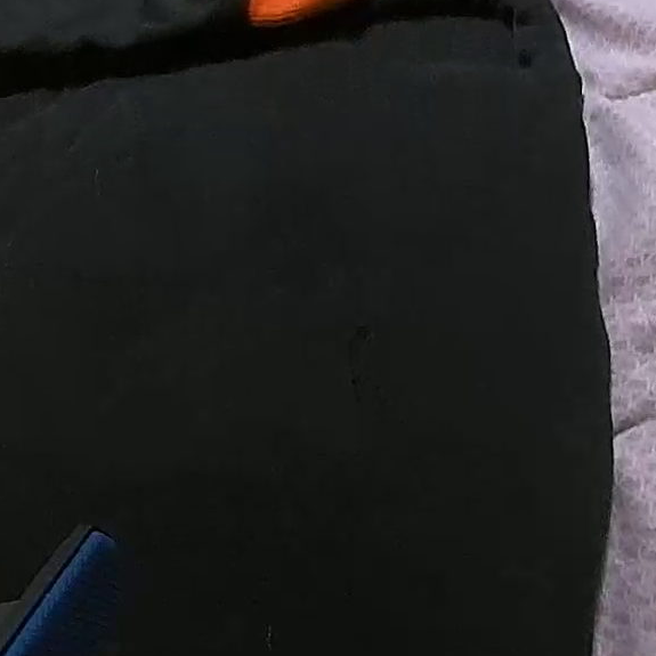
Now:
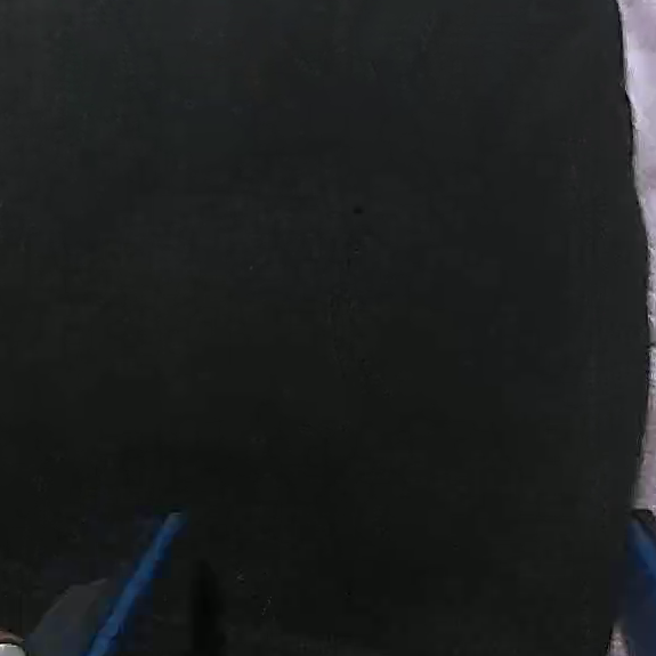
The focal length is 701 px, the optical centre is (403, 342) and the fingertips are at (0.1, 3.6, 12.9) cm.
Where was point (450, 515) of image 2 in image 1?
[449, 577]
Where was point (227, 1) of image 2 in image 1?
[233, 124]
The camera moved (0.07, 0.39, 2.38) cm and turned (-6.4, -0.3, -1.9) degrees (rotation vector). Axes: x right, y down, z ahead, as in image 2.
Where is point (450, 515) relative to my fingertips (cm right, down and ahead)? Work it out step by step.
In image 1: (449, 577)
Lens distortion: too large to triangulate
Estimated depth ≈ 11.0 cm
Right of the camera = (x - centre x) * depth / focal length = (450 - 403) * 11.0 / 701 = 0.7 cm
Down from the camera = (y - centre y) * depth / focal length = (515 - 342) * 11.0 / 701 = 2.7 cm
Offset = (right, down, depth) - fingertips = (0.7, 2.7, 11.0) - (0.1, 3.6, 12.9) = (0.6, -0.9, -1.9) cm
Would closing now pinch that exact spot? maybe
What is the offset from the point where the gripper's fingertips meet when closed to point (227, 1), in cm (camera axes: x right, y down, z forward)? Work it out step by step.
In image 1: (233, 124)
Lens distortion: too large to triangulate
Estimated depth ≈ 19.5 cm
Right of the camera ≈ -5.5 cm
Down from the camera ≈ -10.6 cm
Offset = (right, down, depth) - fingertips = (-5.5, -10.6, 19.5) - (0.1, 3.6, 12.9) = (-5.6, -14.2, 6.6) cm
Would closing now pinch that exact spot? no
